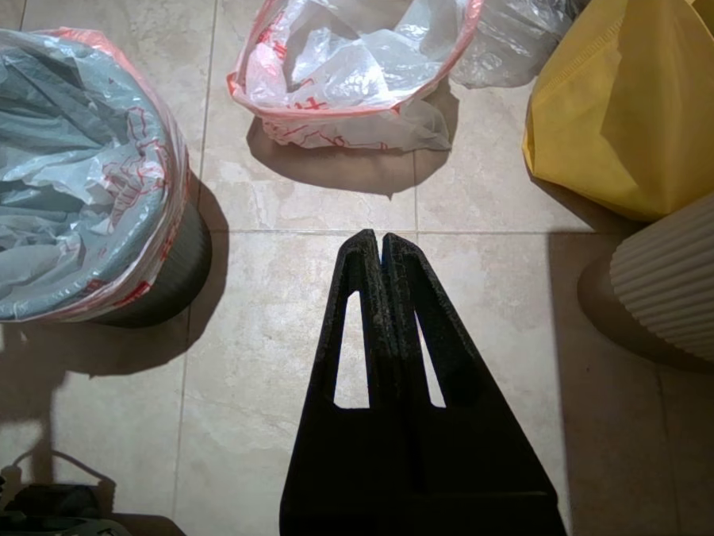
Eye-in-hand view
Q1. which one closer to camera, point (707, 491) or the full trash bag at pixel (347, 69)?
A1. The full trash bag at pixel (347, 69)

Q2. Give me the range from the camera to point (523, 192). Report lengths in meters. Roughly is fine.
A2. Around 0.72 m

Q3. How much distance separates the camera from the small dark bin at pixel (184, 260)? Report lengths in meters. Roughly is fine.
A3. Around 0.60 m

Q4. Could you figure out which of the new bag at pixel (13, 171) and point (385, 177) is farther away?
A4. Point (385, 177)

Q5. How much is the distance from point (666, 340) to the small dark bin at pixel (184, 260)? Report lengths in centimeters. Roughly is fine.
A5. Around 56 cm

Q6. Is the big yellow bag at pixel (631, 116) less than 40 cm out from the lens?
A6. No

